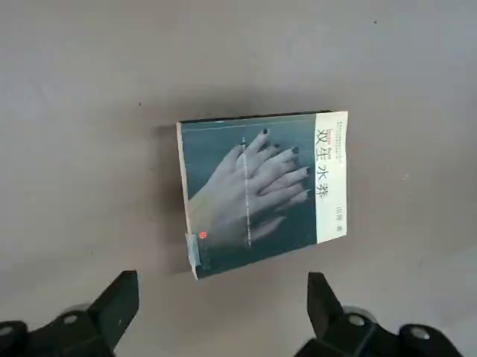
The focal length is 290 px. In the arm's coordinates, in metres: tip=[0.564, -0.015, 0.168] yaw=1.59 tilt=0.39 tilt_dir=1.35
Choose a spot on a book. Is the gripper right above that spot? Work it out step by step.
Book: pixel (264, 176)
Going straight down, the gripper lands at: (174, 196)
Gap right in the picture ~ 0.096 m
Gap up in the picture ~ 0.020 m
Picture right, in the arm's axes = (cos(yaw), sin(yaw)) = (cos(1.59), sin(1.59)) = (-0.019, 1.000)
Picture up, in the arm's axes = (-sin(yaw), cos(yaw)) = (-1.000, -0.019)
Move = gap right * picture right + gap up * picture up = 0.096 * (-0.019, 1.000) + 0.020 * (-1.000, -0.019) = (-0.022, 0.096) m
Goal = tip + move = (0.564, -0.015) + (-0.022, 0.096) = (0.542, 0.081) m
Distance to move = sqrt((-0.022)**2 + 0.096**2) = 0.098 m
Lined up (within 0.02 m)? 0.098 >= 0.02, so no
